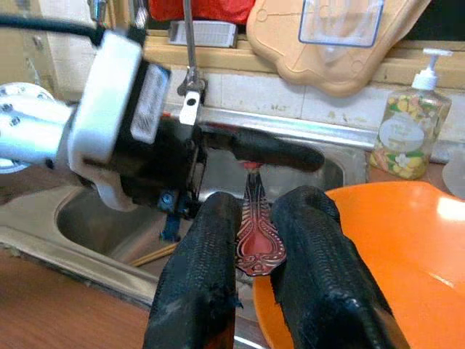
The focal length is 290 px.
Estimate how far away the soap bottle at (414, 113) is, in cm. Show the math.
Actual size ≈ 17.9 cm
Opposite edges: (391, 173), (439, 50)
Apparent size = √((439 - 391)² + (173 - 50)²) = 132 px
Distance = focal length · actual size / apparent size = 290 · 17.9 / 132 = 39.3 cm
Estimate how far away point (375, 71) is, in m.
0.53
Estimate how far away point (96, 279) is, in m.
0.25
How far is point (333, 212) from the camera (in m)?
0.09
